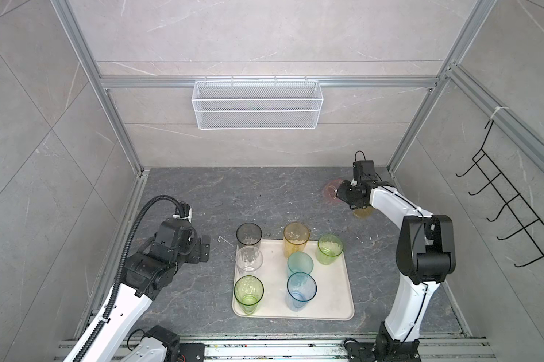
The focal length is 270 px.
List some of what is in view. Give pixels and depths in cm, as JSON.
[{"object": "beige plastic tray", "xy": [293, 287], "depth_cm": 74.0}, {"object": "tall amber tumbler glass", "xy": [294, 241], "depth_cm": 83.0}, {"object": "clear tumbler glass", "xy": [249, 258], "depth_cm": 87.4}, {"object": "tall green tumbler glass", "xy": [248, 294], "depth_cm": 84.7}, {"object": "small green glass", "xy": [330, 246], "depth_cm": 96.0}, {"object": "teal textured cup", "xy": [298, 262], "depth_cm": 89.2}]
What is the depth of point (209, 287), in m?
0.883
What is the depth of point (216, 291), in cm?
87.1
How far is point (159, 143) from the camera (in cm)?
116.8
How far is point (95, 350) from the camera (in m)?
0.410
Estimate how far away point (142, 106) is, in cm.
103.0
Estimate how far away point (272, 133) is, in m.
1.130
